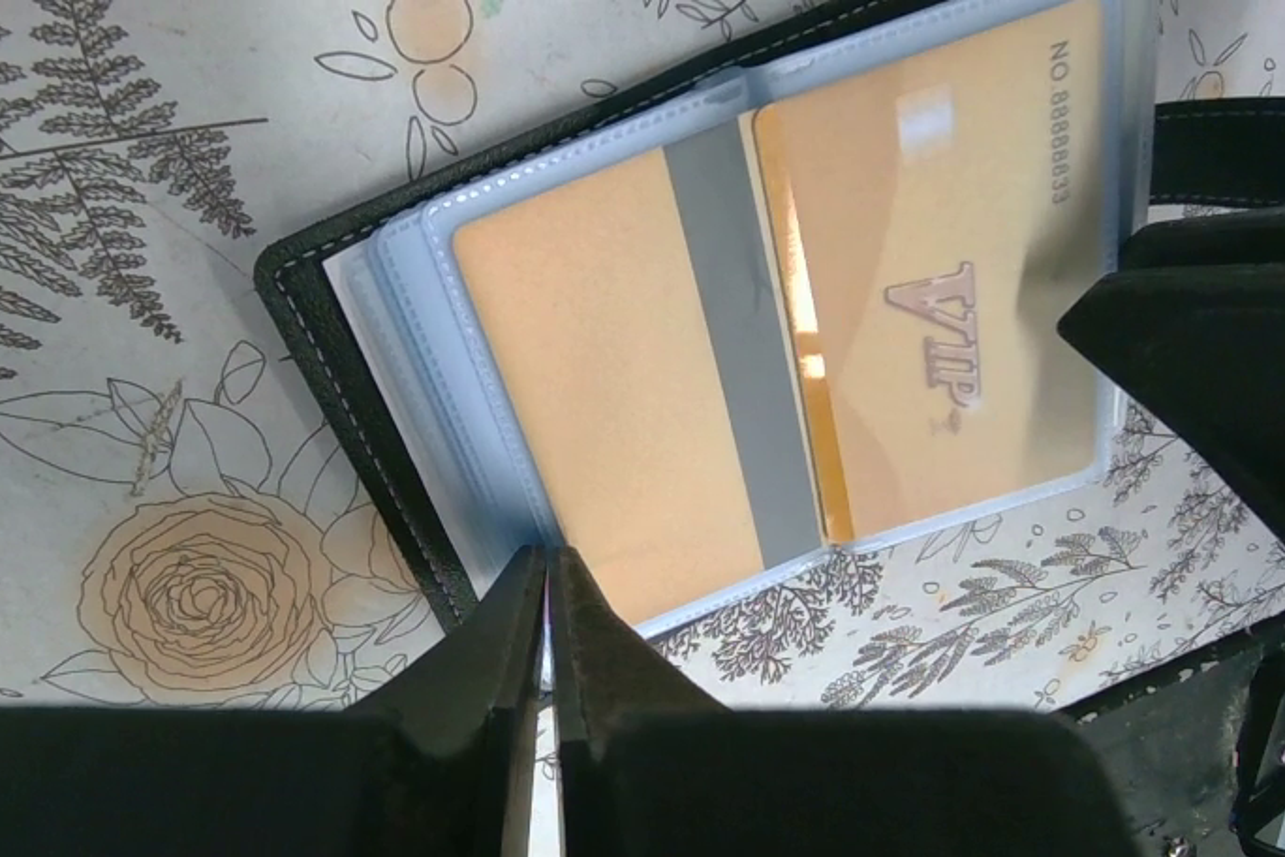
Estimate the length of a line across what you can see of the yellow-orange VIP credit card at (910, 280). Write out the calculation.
Physical size ~ 5.5 cm
Endpoints: (788, 305), (1103, 241)
Size in the image = sqrt((1103 - 788)**2 + (305 - 241)**2) = 321 px
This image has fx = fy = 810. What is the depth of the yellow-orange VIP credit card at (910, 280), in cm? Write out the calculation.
Depth = focal length * physical size / size in the image = 810 * 5.5 / 321 = 13.9 cm
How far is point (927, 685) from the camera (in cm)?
21.2
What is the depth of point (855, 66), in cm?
12.1
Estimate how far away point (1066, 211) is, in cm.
13.3
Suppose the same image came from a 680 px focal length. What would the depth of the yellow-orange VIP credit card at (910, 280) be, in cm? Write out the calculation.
Depth = focal length * physical size / size in the image = 680 * 5.5 / 321 = 11.7 cm
